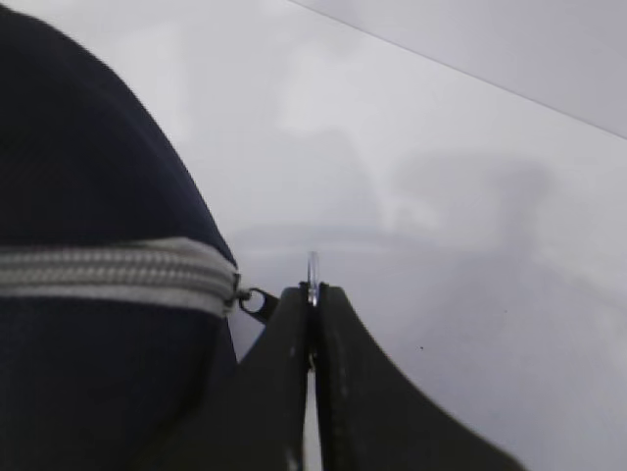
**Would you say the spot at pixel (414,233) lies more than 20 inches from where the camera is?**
No.

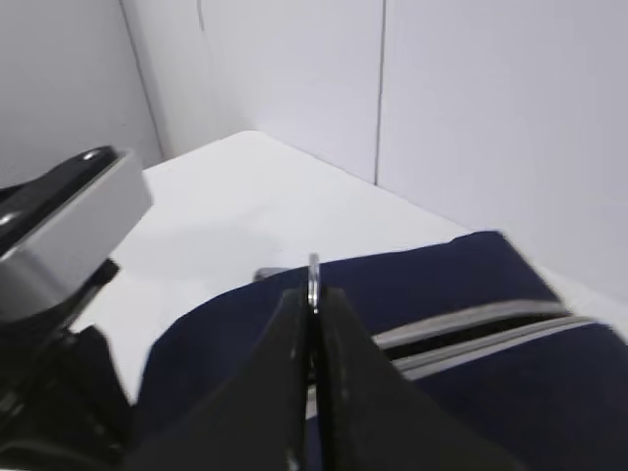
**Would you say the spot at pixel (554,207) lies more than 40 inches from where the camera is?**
No.

